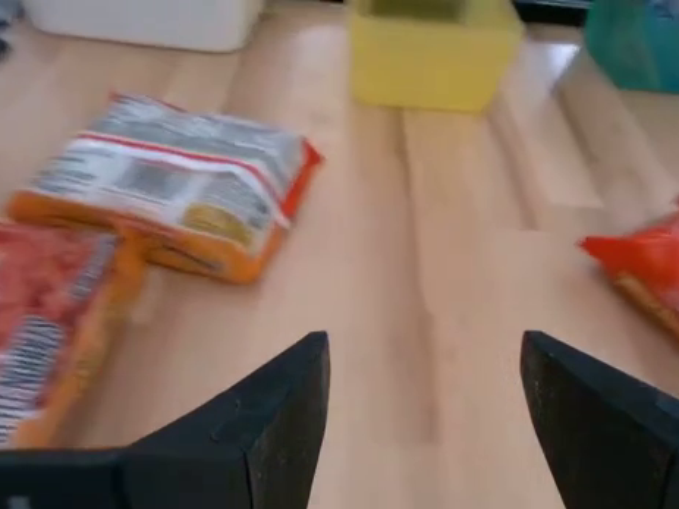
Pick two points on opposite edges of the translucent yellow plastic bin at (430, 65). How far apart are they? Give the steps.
Real size ≈ 12.0 cm
Edges: (352, 55), (515, 55)
Apparent size = 515 - 352 = 163 px
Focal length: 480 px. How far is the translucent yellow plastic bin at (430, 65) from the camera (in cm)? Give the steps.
Distance = focal length × real size / apparent size = 480 × 12.0 / 163 = 35.3 cm
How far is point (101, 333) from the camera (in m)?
0.203
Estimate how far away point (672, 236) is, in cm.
25.0
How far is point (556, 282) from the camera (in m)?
0.276
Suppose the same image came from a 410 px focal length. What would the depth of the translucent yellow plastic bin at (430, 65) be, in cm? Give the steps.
Distance = focal length × real size / apparent size = 410 × 12.0 / 163 = 30.2 cm
